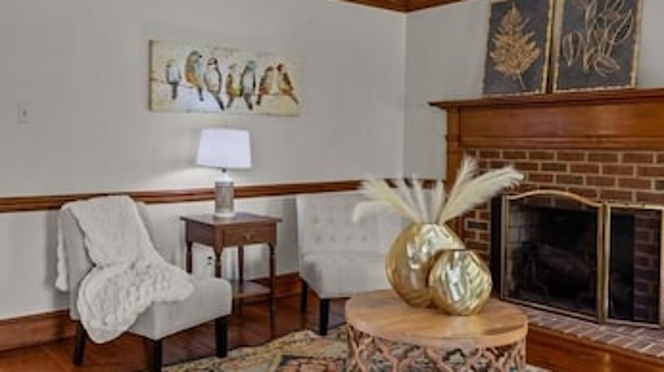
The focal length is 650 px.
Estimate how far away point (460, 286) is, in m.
2.48
